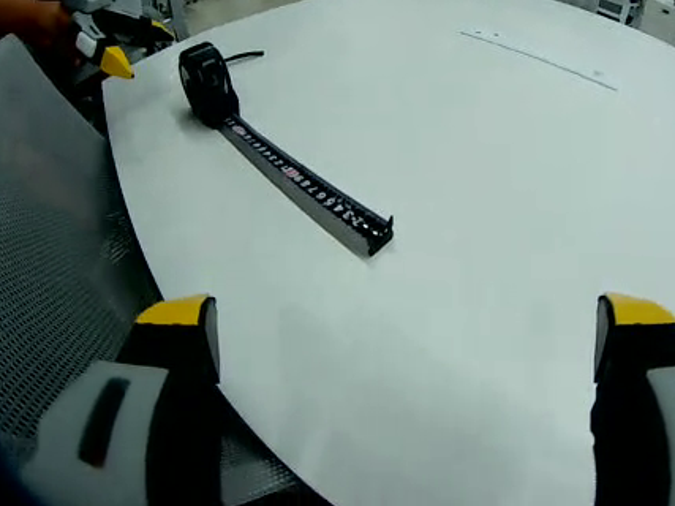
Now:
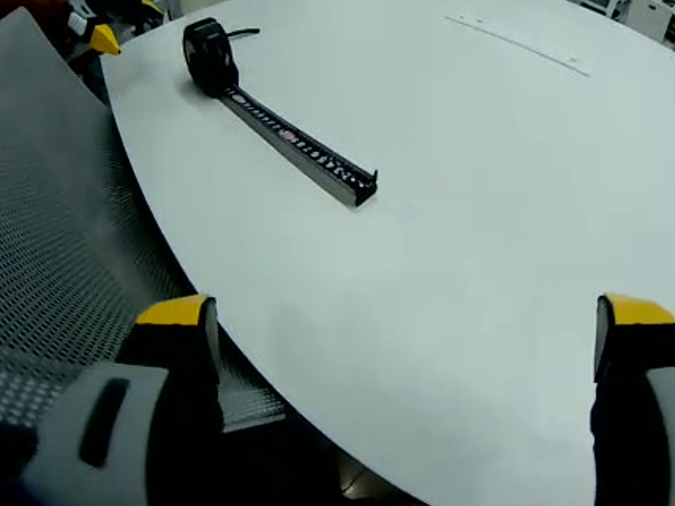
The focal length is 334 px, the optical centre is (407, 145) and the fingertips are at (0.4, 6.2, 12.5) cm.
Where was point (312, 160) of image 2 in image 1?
[318, 203]
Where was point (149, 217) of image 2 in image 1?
[142, 261]
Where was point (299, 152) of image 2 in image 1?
[303, 193]
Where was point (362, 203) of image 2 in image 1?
[376, 252]
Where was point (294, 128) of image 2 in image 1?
[299, 165]
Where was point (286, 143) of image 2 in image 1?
[290, 181]
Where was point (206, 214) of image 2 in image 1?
[202, 262]
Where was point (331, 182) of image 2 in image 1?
[340, 228]
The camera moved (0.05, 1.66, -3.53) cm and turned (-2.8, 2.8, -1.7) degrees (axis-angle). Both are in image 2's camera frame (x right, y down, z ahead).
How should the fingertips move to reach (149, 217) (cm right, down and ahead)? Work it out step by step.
In image 1: (142, 261)
Lens distortion: too large to triangulate
Estimated depth: about 22.9 cm
Right of the camera: about -23.2 cm
Down from the camera: about 6.5 cm
From the fingertips = (right, down, depth) - fingertips = (-23.2, 6.5, 22.9) - (0.4, 6.2, 12.5) = (-23.6, 0.3, 10.4) cm
Is that point where the fingertips would close? no
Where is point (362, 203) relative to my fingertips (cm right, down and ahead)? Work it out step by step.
In image 1: (376, 252)
Lens distortion: too large to triangulate
Estimated depth: about 26.4 cm
Right of the camera: about -3.7 cm
Down from the camera: about 4.7 cm
From the fingertips = (right, down, depth) - fingertips = (-3.7, 4.7, 26.4) - (0.4, 6.2, 12.5) = (-4.1, -1.5, 13.9) cm
Is that point where the fingertips would close? no
